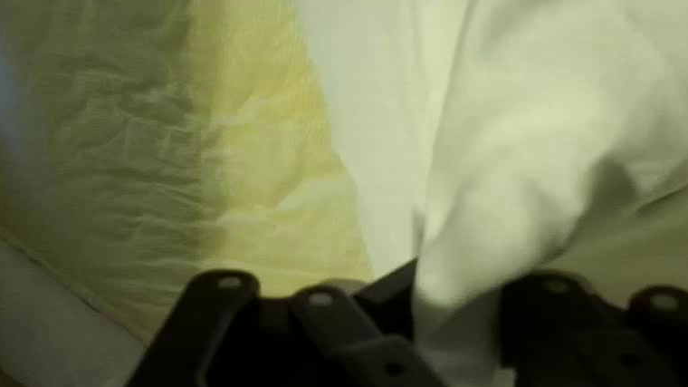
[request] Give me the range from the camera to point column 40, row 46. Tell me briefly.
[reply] Its depth is about 136.7 cm.
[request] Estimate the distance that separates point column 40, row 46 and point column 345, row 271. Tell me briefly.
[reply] About 80.9 cm apart.
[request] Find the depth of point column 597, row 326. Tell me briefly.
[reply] About 11.0 cm from the camera.
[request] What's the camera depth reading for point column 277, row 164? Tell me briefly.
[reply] That's 107.0 cm.
